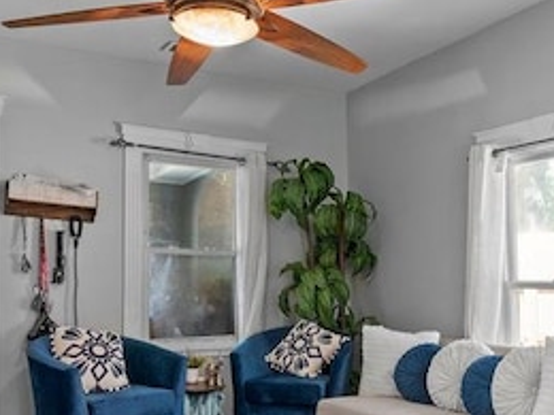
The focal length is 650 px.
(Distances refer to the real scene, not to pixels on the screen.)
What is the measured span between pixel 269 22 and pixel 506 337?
232cm

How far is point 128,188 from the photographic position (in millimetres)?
4651

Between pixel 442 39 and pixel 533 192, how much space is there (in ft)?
3.93

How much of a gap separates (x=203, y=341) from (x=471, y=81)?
259cm

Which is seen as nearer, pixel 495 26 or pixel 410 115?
pixel 495 26

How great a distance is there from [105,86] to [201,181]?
0.91 metres

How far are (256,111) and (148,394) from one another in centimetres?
240

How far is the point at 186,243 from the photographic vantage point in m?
4.89

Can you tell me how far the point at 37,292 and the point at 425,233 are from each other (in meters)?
2.61

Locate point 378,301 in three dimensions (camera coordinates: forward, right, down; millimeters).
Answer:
(4966, 793, 734)

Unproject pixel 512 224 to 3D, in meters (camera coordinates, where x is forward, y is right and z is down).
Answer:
(3.89, 1.44, 0.11)

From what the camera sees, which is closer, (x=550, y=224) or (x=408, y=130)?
(x=550, y=224)

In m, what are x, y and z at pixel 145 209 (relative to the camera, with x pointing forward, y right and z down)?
(4.71, -0.90, 0.04)

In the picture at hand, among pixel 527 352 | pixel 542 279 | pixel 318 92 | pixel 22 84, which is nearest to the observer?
pixel 527 352

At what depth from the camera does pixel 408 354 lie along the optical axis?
150 inches

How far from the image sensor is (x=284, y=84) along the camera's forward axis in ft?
17.4

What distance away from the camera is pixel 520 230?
12.7 ft

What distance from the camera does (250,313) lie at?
489 cm

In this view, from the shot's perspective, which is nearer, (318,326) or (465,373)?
(465,373)

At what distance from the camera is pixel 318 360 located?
4.29m

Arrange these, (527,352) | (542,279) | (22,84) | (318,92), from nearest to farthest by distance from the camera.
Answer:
1. (527,352)
2. (542,279)
3. (22,84)
4. (318,92)

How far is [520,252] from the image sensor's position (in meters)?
3.83

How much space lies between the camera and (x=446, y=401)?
342 centimetres
